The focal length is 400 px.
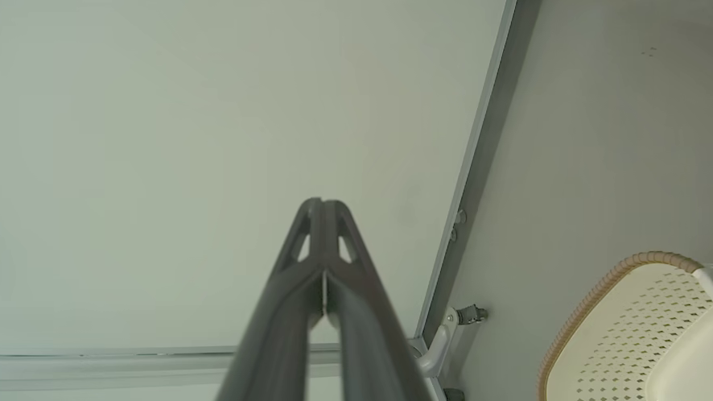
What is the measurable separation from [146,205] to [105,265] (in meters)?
0.188

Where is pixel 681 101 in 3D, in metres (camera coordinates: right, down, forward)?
(0.387, -0.118, 0.500)

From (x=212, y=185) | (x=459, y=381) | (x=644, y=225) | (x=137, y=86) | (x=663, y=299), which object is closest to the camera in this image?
(x=663, y=299)

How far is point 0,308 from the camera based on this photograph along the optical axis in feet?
2.711

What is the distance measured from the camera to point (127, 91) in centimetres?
64.7

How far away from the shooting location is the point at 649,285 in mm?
421

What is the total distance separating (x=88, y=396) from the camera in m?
0.817

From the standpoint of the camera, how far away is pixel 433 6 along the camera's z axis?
68.1cm

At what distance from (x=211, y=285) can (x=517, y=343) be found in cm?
65.7

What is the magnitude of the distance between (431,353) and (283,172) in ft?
1.829

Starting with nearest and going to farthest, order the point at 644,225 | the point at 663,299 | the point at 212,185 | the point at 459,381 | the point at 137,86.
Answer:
the point at 663,299 < the point at 644,225 < the point at 137,86 < the point at 212,185 < the point at 459,381

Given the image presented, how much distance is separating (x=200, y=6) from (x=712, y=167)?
0.721 m

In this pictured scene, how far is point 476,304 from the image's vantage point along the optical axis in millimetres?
884

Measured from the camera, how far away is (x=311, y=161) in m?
0.788

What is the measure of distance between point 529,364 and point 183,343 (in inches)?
30.96

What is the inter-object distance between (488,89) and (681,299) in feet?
1.541

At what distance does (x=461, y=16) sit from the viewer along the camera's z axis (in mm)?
699

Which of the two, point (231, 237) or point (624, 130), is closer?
point (624, 130)

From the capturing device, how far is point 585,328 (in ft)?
1.550

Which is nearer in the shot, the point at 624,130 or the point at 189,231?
the point at 624,130

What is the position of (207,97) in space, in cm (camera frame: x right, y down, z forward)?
(-27.1, -18.5, 68.2)

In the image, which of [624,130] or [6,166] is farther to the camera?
[6,166]

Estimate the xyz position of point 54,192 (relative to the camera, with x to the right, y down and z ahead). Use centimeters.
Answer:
(-59.8, -1.4, 71.1)
